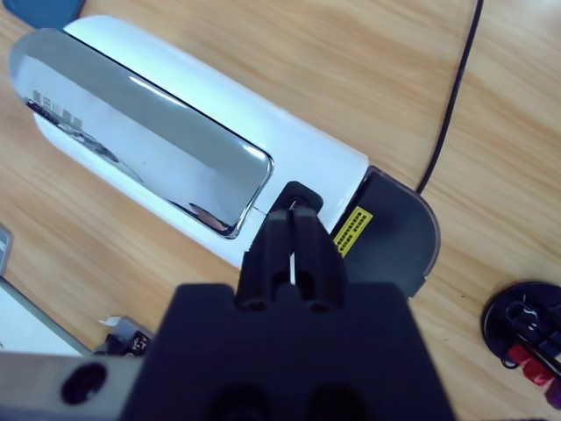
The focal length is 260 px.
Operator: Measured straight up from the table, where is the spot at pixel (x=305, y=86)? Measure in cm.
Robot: 0.0 cm
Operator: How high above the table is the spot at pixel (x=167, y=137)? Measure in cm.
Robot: 22.1 cm
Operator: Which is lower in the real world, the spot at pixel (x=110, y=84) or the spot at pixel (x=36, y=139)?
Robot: The spot at pixel (x=36, y=139)
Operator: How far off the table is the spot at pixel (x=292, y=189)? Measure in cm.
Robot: 21.6 cm
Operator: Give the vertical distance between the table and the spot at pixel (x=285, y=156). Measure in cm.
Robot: 21.2 cm
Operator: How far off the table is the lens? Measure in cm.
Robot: 34.3 cm
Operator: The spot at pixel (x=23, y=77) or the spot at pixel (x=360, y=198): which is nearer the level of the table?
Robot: The spot at pixel (x=360, y=198)
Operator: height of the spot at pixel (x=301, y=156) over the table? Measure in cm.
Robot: 21.0 cm
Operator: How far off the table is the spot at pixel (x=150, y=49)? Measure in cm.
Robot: 20.3 cm
